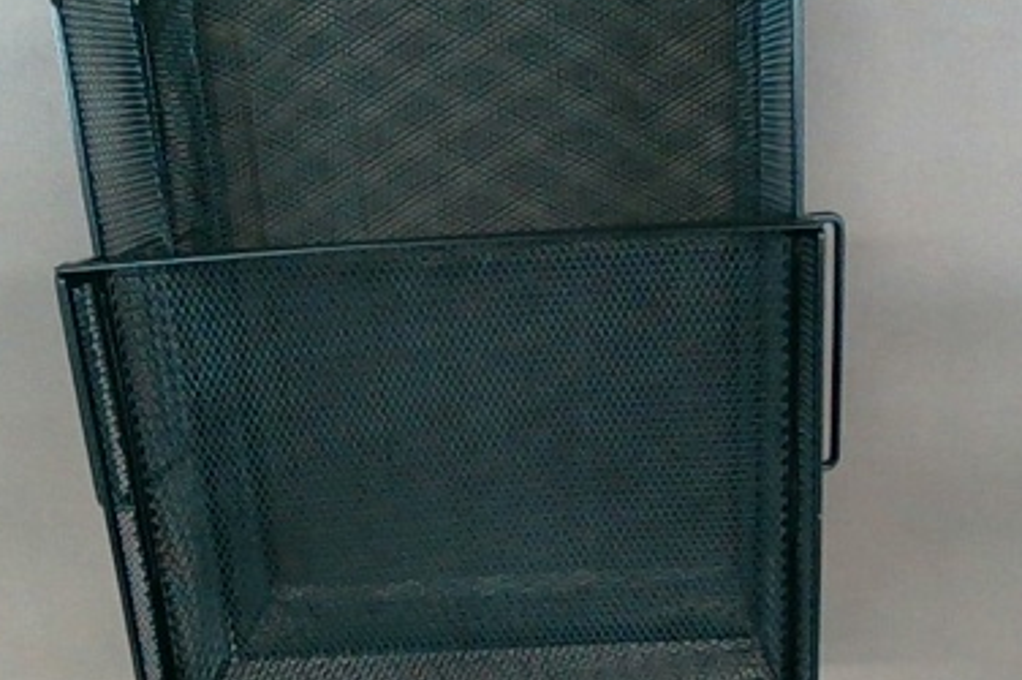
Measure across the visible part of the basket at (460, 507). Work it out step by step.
True size ≈ 25.4 cm
Edges: (108, 530), (820, 492)
Apparent size = √((820 − 108)² + (530 − 492)²) = 713 px
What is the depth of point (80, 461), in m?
0.517
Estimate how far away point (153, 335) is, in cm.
38.7
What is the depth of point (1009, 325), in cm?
49.1
